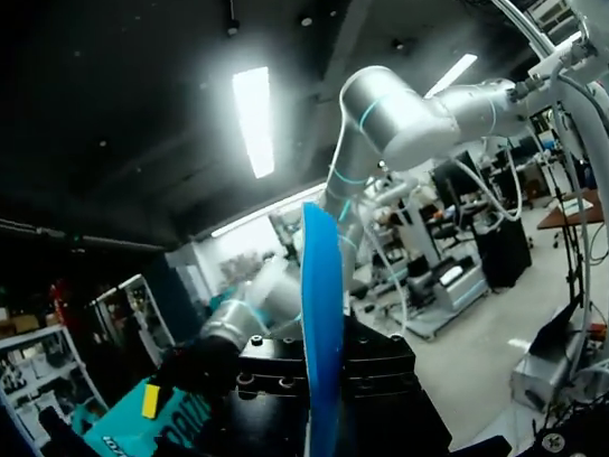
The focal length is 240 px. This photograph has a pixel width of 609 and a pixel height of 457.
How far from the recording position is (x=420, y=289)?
196.4cm

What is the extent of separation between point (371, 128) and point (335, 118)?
14.086ft

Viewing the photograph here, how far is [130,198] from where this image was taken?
354.5cm

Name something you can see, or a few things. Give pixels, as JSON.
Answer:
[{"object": "insole", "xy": [321, 295]}]

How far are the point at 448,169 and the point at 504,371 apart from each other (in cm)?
166.8

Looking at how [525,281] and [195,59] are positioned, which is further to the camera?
[195,59]

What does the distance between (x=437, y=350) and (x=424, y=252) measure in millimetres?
906

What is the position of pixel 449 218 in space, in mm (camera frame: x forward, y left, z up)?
(1916, -1347, 95)

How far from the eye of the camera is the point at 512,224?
1.369 meters

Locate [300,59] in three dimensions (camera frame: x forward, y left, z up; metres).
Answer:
(2.426, 0.100, 2.110)

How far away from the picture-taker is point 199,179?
4.279m

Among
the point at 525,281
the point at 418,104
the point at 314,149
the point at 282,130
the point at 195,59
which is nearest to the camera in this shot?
the point at 418,104

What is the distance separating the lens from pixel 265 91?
6.912 ft

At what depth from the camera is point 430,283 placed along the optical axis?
1.964m

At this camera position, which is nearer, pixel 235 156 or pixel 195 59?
pixel 195 59

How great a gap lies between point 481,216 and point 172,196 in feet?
16.592

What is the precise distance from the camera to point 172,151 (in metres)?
3.130

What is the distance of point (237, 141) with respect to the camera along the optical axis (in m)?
3.686
